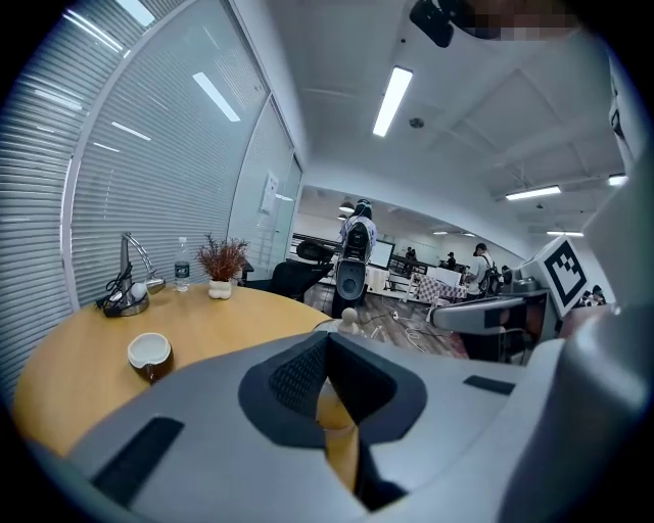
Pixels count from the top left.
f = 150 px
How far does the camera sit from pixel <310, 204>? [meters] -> approx. 4.101 meters
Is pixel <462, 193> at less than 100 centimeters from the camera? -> no
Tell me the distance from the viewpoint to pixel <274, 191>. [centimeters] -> approx. 185.3 centimeters
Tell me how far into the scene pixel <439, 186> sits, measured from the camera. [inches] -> approx. 115.1 inches
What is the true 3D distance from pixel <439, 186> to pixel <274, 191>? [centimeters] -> approx. 357.7 centimeters
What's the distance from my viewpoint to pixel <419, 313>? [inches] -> approx. 109.9 inches
